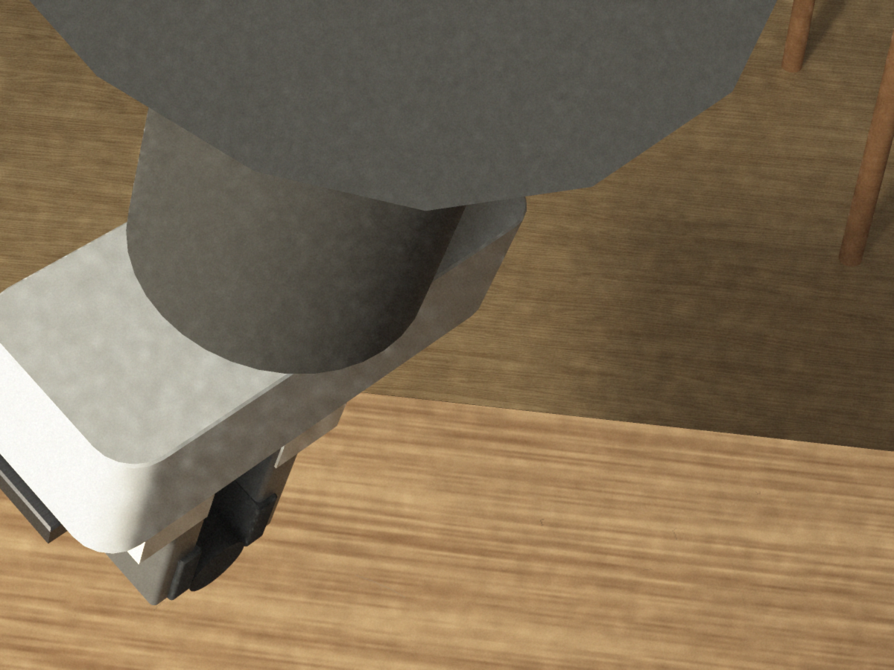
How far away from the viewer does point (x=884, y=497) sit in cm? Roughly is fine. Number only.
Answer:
82
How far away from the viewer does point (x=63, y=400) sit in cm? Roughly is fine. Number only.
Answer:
30
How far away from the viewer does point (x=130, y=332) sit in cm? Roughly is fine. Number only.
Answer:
32
